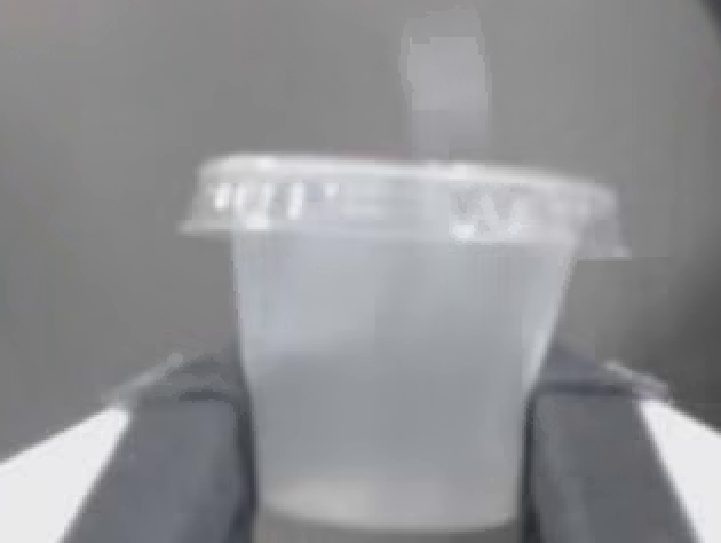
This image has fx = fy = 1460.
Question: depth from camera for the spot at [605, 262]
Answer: Around 10.9in

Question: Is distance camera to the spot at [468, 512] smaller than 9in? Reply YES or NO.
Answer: YES

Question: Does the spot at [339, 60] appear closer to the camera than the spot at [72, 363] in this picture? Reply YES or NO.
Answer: NO

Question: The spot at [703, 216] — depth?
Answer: Around 10.9in

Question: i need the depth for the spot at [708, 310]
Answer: Around 10.3in

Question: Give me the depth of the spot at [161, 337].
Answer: Around 11.9in

